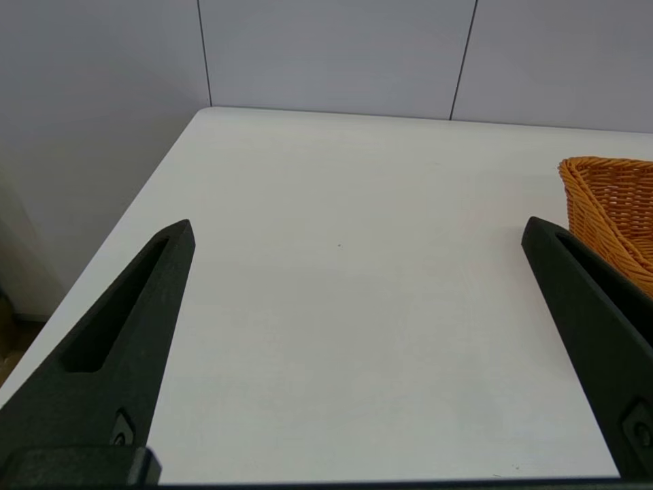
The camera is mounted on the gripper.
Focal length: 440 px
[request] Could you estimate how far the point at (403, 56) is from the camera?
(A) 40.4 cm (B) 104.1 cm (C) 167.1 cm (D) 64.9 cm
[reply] D
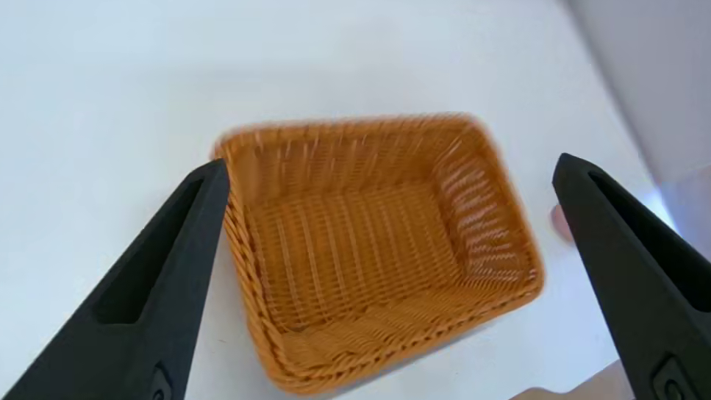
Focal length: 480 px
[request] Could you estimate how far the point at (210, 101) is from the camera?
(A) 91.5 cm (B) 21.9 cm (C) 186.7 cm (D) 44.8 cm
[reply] D
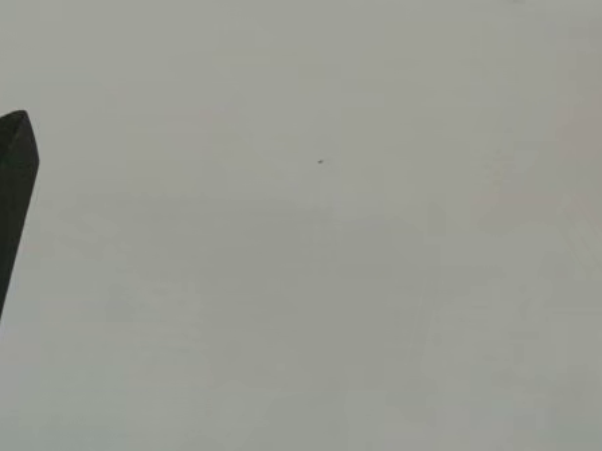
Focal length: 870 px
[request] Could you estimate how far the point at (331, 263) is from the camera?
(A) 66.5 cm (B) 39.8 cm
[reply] B
